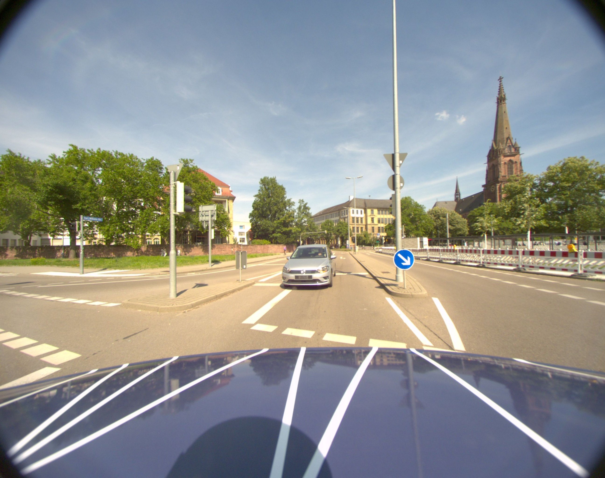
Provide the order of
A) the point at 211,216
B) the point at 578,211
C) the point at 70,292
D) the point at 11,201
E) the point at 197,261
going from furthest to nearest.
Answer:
1. the point at 578,211
2. the point at 11,201
3. the point at 197,261
4. the point at 211,216
5. the point at 70,292

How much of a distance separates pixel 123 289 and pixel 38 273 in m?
10.1

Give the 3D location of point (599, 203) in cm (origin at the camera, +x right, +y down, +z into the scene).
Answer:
(6204, -799, 4452)

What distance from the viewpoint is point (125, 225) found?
37.5 metres

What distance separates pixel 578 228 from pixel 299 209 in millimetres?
65626

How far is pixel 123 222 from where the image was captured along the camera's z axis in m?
37.5

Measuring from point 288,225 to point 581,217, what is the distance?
63.8 metres

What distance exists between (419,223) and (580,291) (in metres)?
80.9

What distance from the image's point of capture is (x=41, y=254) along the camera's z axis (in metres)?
35.7

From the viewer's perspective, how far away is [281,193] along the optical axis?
2601 inches

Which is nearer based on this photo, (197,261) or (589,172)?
(197,261)

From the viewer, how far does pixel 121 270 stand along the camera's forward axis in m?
14.7

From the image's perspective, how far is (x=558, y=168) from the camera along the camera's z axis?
47.4 meters

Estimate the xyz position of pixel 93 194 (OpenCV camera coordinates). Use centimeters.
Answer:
(-2438, -547, 2457)

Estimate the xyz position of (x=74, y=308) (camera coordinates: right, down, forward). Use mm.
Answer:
(-6356, 1863, 5897)

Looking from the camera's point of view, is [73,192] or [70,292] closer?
[70,292]

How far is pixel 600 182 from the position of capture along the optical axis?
144ft

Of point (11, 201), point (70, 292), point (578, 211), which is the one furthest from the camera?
point (578, 211)

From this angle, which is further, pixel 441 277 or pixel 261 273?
pixel 261 273

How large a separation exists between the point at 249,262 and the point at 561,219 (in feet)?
219

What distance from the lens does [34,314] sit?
5.46m

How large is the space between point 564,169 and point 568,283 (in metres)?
66.3

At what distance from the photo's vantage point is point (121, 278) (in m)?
12.3
